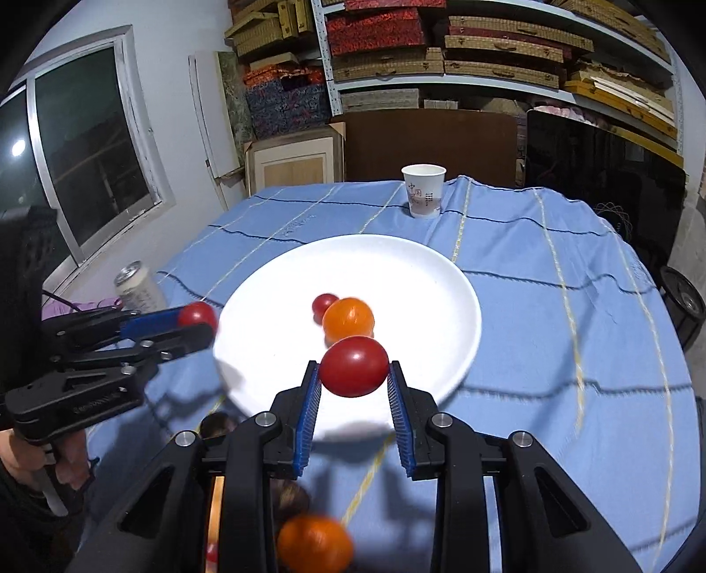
The point at [418, 478] and the point at [257, 293] differ in depth, and the closer of them is the point at [418, 478].
As far as I can tell, the point at [528, 307] is 26 centimeters from the camera.
The point at [418, 376] is at a depth of 21 centimeters.
In camera coordinates, the point at [583, 236] has a depth of 34 centimeters.
